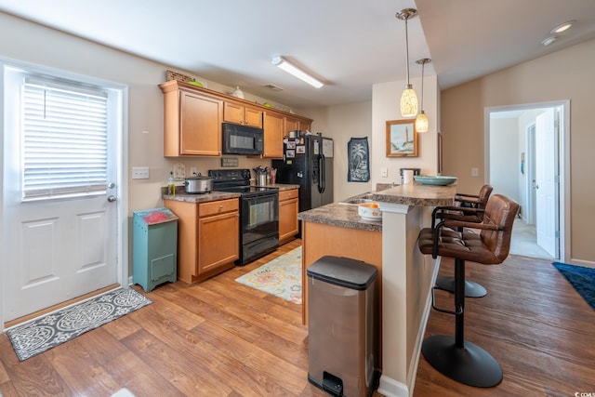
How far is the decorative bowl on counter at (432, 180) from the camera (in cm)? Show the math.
Edge pixels: (414, 180), (456, 180)
Actual size ≈ 30.2 cm
Size in the image = 456 − 414 = 42 px
Focal length ≈ 270 px
Distance = focal length × actual size / size in the image = 270 × 30.2 / 42 = 194.1 cm
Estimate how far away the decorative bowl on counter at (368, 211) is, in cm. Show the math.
Edge pixels: (357, 211), (381, 211)
Actual size ≈ 15.0 cm
Size in the image = 381 − 357 = 24 px
Distance = focal length × actual size / size in the image = 270 × 15.0 / 24 = 168.8 cm
